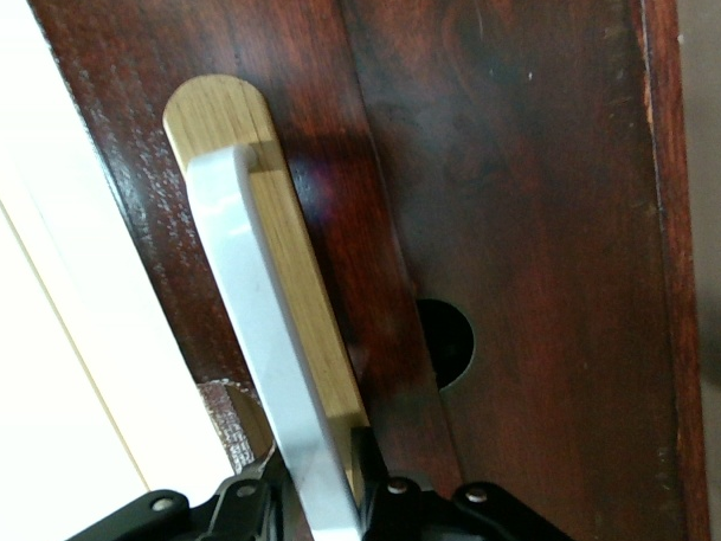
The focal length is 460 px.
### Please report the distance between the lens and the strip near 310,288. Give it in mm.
142 mm

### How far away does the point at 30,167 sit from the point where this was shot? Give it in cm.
16.7 cm

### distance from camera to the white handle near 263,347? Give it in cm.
12.0 cm

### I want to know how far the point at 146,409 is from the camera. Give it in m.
0.196 m

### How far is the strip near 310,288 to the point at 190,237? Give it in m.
0.061 m

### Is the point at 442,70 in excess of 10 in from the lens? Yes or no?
No

